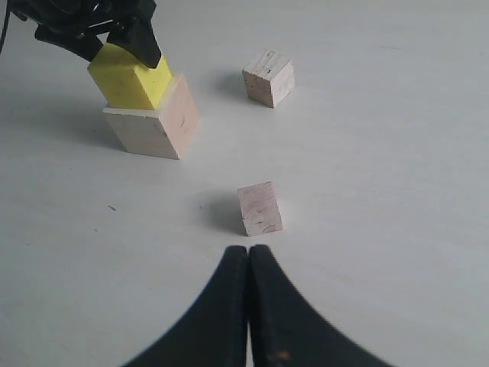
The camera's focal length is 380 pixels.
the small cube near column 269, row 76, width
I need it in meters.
0.078 meters
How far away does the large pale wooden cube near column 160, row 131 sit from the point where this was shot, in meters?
0.458 meters
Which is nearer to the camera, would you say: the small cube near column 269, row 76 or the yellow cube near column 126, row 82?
the yellow cube
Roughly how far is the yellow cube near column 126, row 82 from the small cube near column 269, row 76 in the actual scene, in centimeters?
18.0 centimeters
